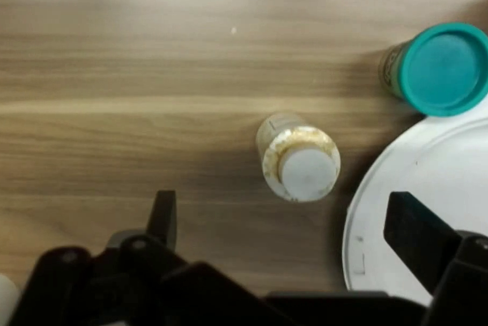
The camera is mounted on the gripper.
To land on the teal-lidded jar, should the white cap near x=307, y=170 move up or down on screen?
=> up
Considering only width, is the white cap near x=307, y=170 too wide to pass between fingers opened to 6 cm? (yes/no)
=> no
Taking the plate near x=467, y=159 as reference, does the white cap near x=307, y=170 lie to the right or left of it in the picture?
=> left
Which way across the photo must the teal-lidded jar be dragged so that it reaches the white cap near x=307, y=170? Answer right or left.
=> left
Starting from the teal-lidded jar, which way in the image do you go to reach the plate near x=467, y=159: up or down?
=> down
